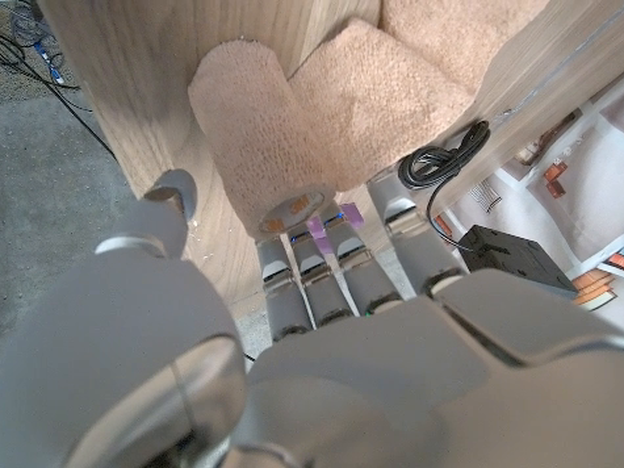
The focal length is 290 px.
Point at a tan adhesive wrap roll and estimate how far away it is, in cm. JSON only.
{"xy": [271, 155], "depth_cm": 11.3}
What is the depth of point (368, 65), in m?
0.152
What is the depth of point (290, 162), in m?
0.112
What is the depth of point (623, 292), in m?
0.576
